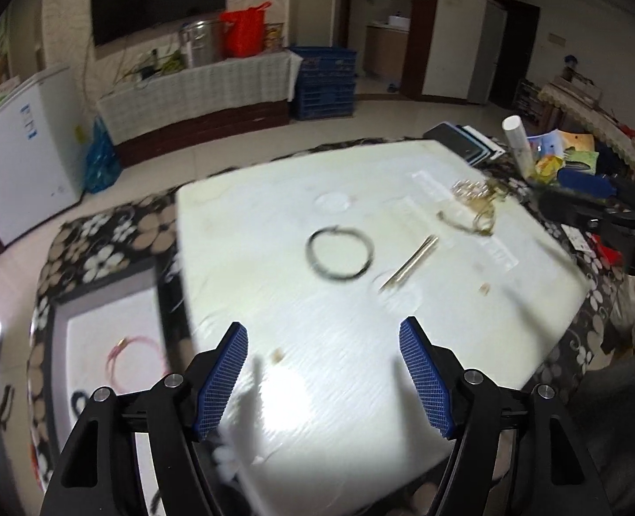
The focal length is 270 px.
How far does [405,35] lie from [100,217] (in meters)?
3.017

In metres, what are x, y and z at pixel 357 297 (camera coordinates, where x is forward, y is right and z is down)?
(0.164, 0.024, 0.024)

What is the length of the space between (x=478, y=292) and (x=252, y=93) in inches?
62.72

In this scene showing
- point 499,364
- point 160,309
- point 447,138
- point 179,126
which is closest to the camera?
point 499,364

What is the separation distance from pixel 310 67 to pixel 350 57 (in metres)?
0.301

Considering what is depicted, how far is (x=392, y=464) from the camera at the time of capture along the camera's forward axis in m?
0.101

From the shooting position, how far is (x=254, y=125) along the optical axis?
1.496 metres

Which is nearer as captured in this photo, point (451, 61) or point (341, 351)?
point (341, 351)

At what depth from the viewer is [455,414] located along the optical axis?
0.199 ft

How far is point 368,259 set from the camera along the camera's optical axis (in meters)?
0.184

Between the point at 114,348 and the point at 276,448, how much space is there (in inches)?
8.75

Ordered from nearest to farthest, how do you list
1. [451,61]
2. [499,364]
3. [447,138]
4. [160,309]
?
[499,364] < [160,309] < [447,138] < [451,61]

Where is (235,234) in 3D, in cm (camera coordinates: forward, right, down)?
(19.7, -6.1, -1.7)

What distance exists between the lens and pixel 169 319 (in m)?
0.231

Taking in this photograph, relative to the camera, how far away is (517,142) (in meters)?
0.407

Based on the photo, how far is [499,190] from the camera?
0.246m

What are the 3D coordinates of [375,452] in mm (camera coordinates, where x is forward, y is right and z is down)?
(106, 28, 96)

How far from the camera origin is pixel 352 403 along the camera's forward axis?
12.3cm

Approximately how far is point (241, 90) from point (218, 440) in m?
1.606

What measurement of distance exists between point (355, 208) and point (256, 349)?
0.447 ft

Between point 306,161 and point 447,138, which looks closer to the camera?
point 306,161

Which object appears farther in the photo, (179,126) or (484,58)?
(484,58)

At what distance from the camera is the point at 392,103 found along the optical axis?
6.871 ft
